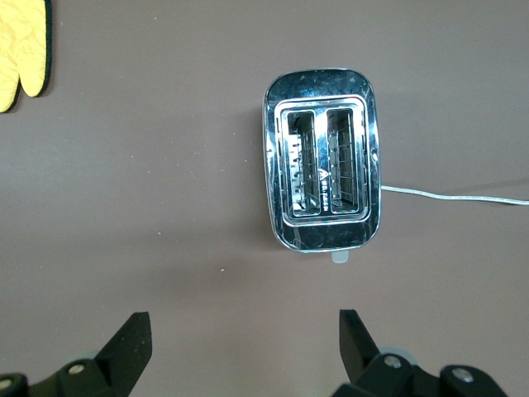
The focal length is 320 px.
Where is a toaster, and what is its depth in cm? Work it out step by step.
Location: (322, 159)
Edge pixels: (315, 70), (328, 251)
Apparent size = sqrt((328 - 315)**2 + (251 - 70)**2) = 181 px
Actual size ~ 24.2 cm
Depth = focal length * actual size / apparent size = 320 * 24.2 / 181 = 42.8 cm
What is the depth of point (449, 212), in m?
0.610
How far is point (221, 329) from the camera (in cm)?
64.2
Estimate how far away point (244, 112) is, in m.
0.602
